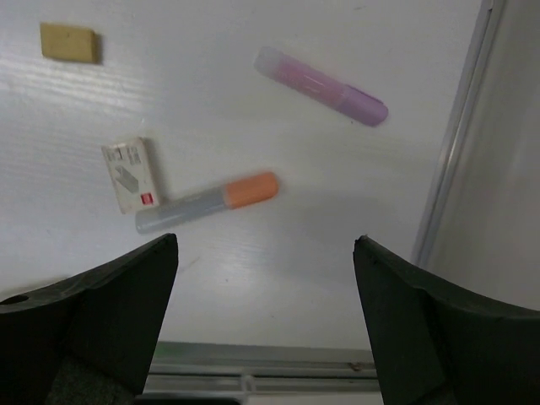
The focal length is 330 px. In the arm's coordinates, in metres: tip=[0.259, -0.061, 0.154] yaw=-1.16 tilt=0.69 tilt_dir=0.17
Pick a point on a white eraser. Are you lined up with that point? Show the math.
White eraser: at (126, 158)
Where the gripper would land if lowered vertically: (242, 192)
Error right in the image ≈ -0.087 m
Error up in the image ≈ 0.029 m
Image right, in the arm's axes = (cos(yaw), sin(yaw)) = (cos(-1.16), sin(-1.16)) = (0.399, -0.917)
Image up, in the arm's axes = (-sin(yaw), cos(yaw)) = (0.917, 0.399)
Move = error right × image right + error up × image up = -0.087 × (0.399, -0.917) + 0.029 × (0.917, 0.399) = (-0.008, 0.091) m
Goal = tip + move = (0.259, -0.061) + (-0.008, 0.091) = (0.251, 0.030) m
Length of the move = √((-0.008)² + 0.091²) = 0.091 m
Lined up (within 0.02 m)? 0.091 ≥ 0.02, so no
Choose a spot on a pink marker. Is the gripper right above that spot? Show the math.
Pink marker: at (276, 65)
Where the gripper would land if lowered vertically: (242, 192)
Error right in the image ≈ 0.031 m
Error up in the image ≈ 0.101 m
Image right, in the arm's axes = (cos(yaw), sin(yaw)) = (cos(-1.16), sin(-1.16)) = (0.399, -0.917)
Image up, in the arm's axes = (-sin(yaw), cos(yaw)) = (0.917, 0.399)
Move = error right × image right + error up × image up = 0.031 × (0.399, -0.917) + 0.101 × (0.917, 0.399) = (0.105, 0.012) m
Goal = tip + move = (0.259, -0.061) + (0.105, 0.012) = (0.364, -0.049) m
Length of the move = √(0.105² + 0.012²) = 0.106 m
Lined up (within 0.02 m)? 0.106 ≥ 0.02, so no
